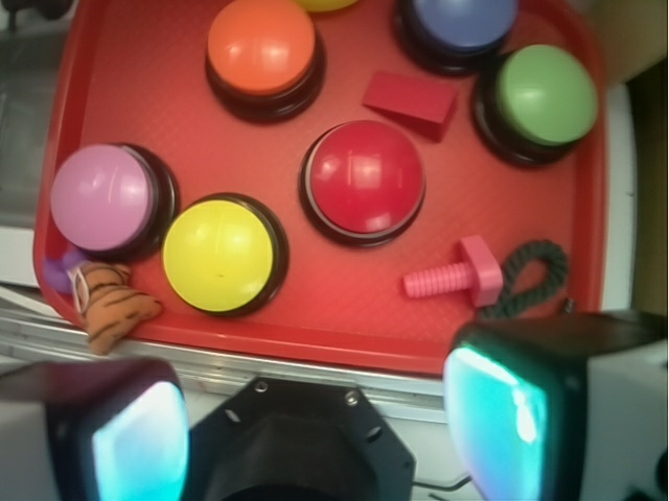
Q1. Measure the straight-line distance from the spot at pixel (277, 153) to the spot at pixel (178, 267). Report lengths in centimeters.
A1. Estimated: 10.7 centimeters.

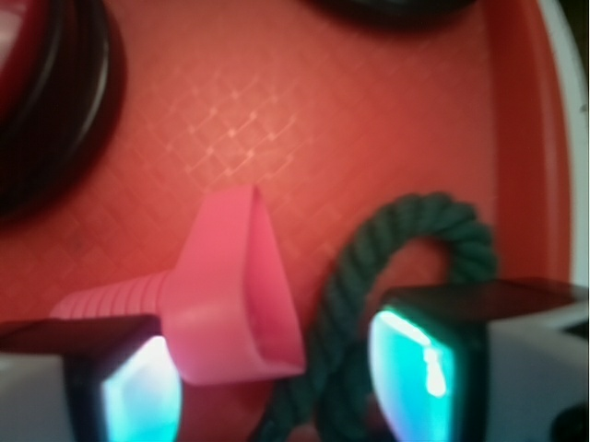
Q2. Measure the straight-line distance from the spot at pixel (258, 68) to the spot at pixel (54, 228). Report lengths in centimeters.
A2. Estimated: 7.4 centimeters.

